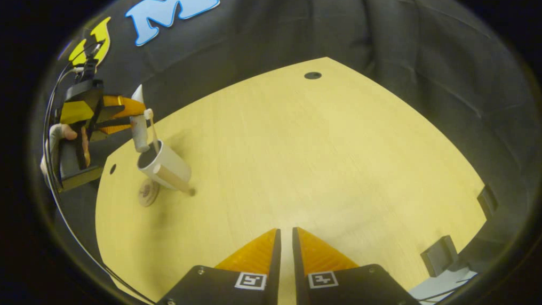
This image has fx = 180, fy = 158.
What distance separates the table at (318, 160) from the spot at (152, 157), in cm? Straight line: 34.5 cm.
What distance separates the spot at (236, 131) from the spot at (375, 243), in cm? Straight line: 37.5 cm.
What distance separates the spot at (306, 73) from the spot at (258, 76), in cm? Straight line: 18.3 cm.
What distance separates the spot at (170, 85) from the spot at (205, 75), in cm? Straight line: 15.4 cm.
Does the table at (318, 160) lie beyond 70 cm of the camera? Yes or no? No
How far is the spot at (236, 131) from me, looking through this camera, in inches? Approximately 15.6 in.
